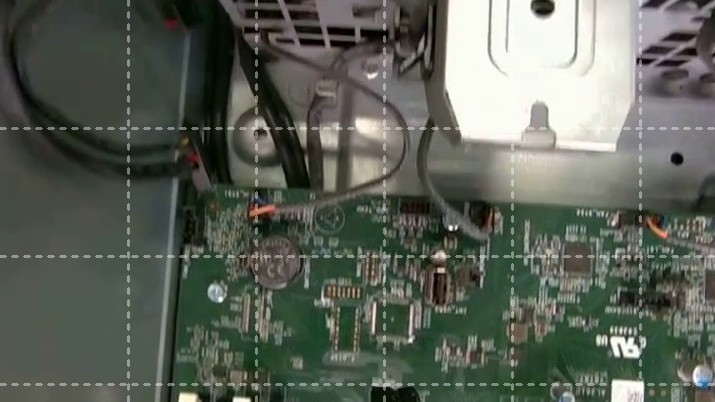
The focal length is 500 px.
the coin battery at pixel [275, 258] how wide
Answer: Looks like 0.8 inches.
